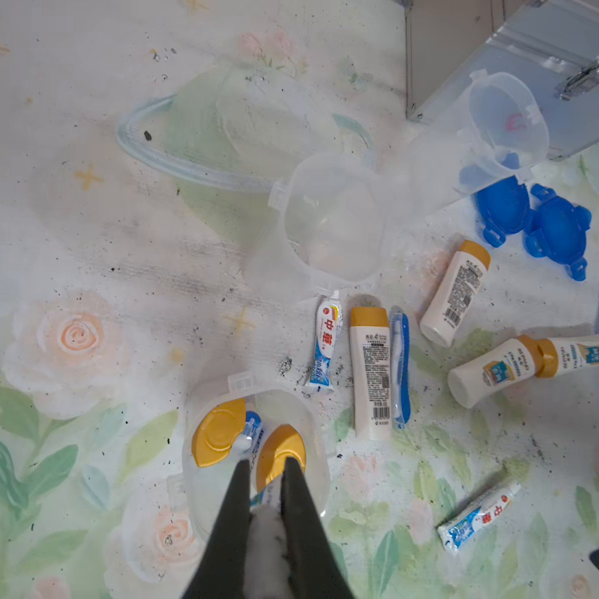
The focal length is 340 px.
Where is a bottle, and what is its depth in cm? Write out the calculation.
Position in the image: (468, 265)
Opposite edges: (431, 341), (480, 245)
Size in pixels = √((480 - 431)² + (341 - 245)²) = 108 px
Physical size ≈ 12.3 cm
Depth = focal length · physical size / size in pixels = 340 · 12.3 / 108 = 38.7 cm
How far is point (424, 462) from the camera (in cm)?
34.8
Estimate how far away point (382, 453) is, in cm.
33.7
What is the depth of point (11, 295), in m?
0.27
